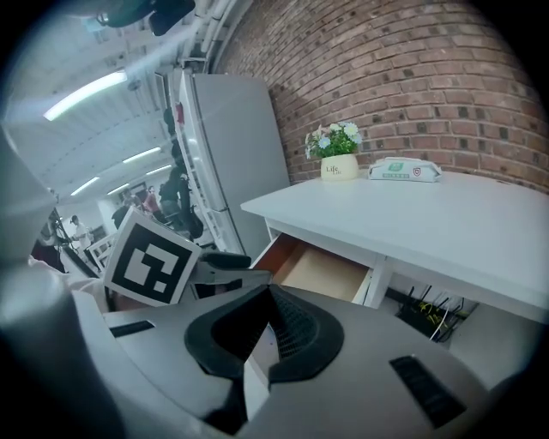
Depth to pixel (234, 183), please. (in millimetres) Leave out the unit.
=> 700
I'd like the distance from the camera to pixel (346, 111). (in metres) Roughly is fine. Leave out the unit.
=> 0.47
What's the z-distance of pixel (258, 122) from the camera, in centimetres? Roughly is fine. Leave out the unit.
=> 70
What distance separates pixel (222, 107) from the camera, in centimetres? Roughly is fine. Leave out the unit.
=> 56
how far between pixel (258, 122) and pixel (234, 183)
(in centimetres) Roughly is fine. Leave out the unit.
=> 43
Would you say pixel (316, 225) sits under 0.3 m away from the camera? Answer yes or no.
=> Yes
